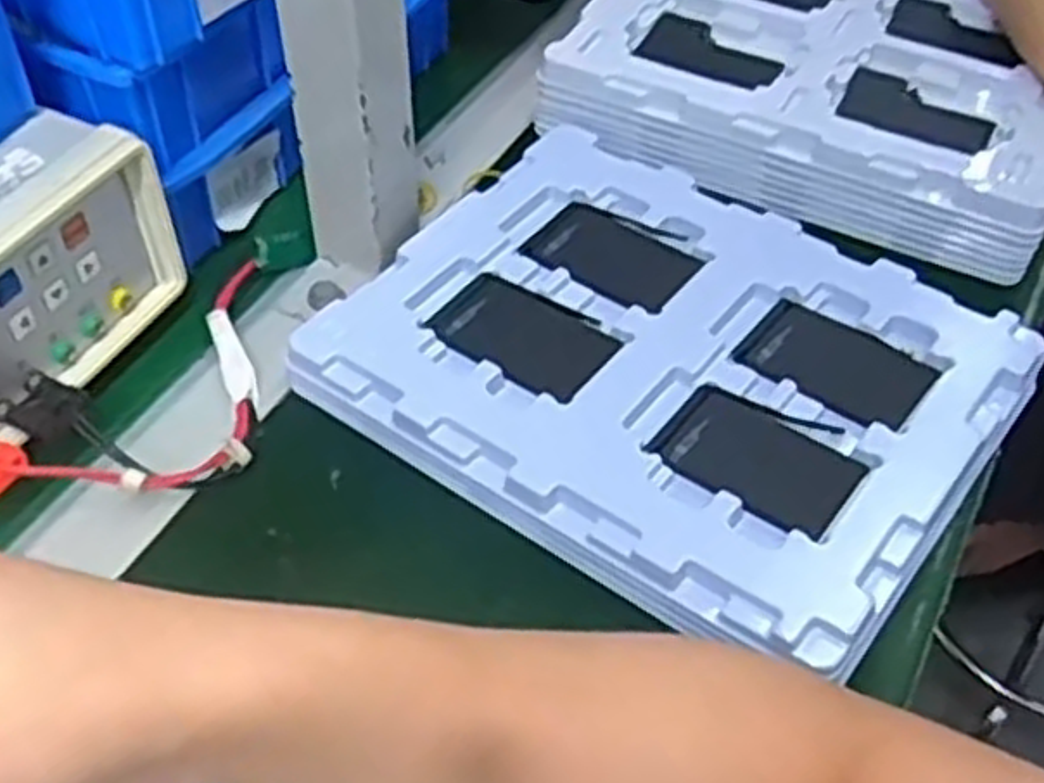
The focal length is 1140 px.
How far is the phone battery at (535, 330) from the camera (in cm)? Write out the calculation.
Edges: (454, 295), (597, 374)
Physical span ≈ 7.5 cm
Apparent span = sqrt((597 - 454)^2 + (374 - 295)^2) = 163 px
Distance = focal length * physical span / apparent span = 1140 * 7.5 / 163 = 52.5 cm
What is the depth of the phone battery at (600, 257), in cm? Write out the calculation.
Edges: (548, 222), (680, 290)
Physical span ≈ 7.4 cm
Apparent span = sqrt((680 - 548)^2 + (290 - 222)^2) = 148 px
Distance = focal length * physical span / apparent span = 1140 * 7.4 / 148 = 57.0 cm
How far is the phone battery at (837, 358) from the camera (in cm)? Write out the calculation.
Edges: (757, 324), (916, 407)
Physical span ≈ 8.1 cm
Apparent span = sqrt((916 - 757)^2 + (407 - 324)^2) = 179 px
Distance = focal length * physical span / apparent span = 1140 * 8.1 / 179 = 51.6 cm
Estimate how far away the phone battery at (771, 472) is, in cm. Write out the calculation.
Edges: (674, 413), (845, 505)
Physical span ≈ 8.2 cm
Apparent span = sqrt((845 - 674)^2 + (505 - 413)^2) = 194 px
Distance = focal length * physical span / apparent span = 1140 * 8.2 / 194 = 48.2 cm
